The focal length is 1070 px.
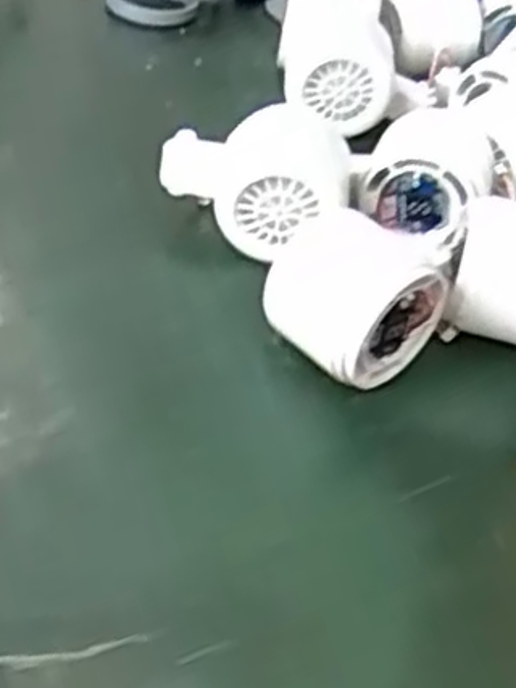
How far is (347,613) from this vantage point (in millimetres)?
351

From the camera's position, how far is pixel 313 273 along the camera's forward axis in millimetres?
423

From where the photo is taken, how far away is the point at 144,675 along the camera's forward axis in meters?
0.319

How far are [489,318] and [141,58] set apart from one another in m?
0.287

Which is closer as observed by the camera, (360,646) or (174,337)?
(360,646)

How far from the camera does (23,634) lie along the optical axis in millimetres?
322

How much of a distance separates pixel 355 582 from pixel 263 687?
0.181 feet

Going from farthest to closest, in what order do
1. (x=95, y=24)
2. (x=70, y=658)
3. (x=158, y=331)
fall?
(x=95, y=24)
(x=158, y=331)
(x=70, y=658)

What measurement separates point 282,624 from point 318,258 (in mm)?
148

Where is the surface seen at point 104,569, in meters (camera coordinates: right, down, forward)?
(-0.049, 0.072, 0.344)

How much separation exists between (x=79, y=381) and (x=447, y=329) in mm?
162

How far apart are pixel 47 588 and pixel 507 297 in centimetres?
22.4

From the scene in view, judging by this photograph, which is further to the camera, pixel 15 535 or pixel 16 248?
pixel 16 248

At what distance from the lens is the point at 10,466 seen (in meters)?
0.374

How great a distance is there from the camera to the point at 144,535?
358mm

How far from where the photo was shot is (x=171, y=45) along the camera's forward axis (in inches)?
25.35

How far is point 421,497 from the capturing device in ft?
1.320

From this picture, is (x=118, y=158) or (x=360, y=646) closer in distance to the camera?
(x=360, y=646)

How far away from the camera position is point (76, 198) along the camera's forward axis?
507mm

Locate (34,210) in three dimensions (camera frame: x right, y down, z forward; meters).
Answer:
(-0.104, -0.062, 0.498)

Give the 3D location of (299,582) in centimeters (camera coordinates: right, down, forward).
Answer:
(1.4, 8.0, 35.9)

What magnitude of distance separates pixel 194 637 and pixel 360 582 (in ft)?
0.210

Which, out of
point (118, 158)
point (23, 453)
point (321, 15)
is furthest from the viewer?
point (321, 15)
